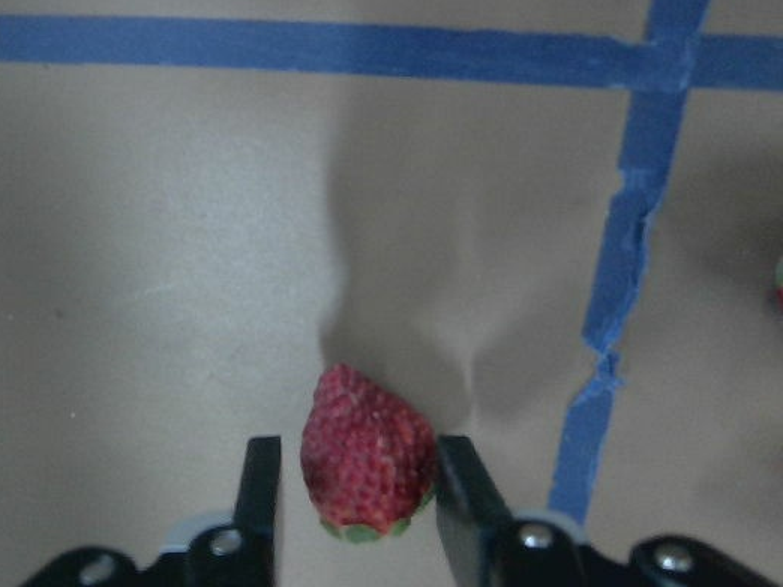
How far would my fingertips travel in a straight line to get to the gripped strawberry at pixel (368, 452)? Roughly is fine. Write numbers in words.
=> two centimetres
